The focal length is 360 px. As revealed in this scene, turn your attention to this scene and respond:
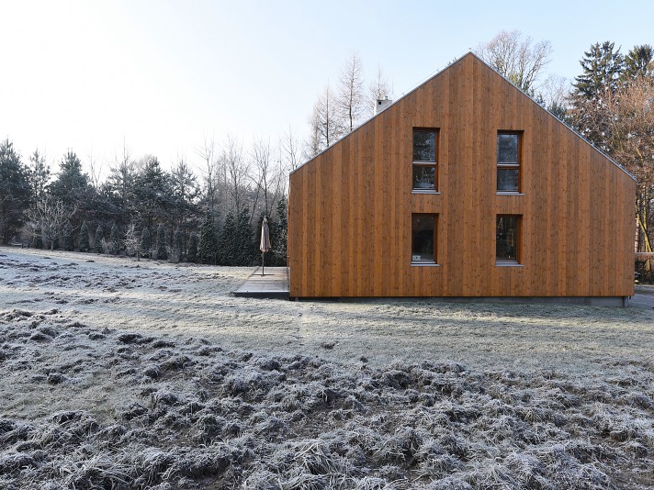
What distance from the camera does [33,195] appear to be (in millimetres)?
24372

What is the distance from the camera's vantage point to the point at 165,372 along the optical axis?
3721 mm

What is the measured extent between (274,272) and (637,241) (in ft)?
62.9

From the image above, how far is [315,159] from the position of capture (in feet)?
27.4

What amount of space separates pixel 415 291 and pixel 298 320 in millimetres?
3424

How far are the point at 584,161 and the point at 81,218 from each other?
28740 mm

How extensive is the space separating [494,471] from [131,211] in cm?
2739

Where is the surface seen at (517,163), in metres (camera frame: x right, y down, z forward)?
(4.59, -1.96, 9.00)

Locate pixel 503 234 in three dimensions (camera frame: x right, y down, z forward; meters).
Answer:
(4.24, -0.25, 8.95)

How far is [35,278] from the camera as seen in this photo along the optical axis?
10435 millimetres

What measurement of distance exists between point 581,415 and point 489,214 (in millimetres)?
6485

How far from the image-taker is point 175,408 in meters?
2.83

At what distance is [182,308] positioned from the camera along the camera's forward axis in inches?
276

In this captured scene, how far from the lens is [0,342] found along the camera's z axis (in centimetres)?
437

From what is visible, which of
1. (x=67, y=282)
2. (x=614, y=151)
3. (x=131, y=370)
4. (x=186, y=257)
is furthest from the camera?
(x=186, y=257)

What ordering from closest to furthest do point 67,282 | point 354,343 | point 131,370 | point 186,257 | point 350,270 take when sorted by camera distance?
1. point 131,370
2. point 354,343
3. point 350,270
4. point 67,282
5. point 186,257

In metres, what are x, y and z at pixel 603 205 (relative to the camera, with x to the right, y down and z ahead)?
(6.57, -0.95, 8.97)

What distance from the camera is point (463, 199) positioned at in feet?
28.7

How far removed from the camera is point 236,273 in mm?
14693

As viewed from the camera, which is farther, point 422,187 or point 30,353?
point 422,187

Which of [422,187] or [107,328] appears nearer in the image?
[107,328]

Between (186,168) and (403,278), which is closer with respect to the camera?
(403,278)

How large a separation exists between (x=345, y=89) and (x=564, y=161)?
48.4 ft
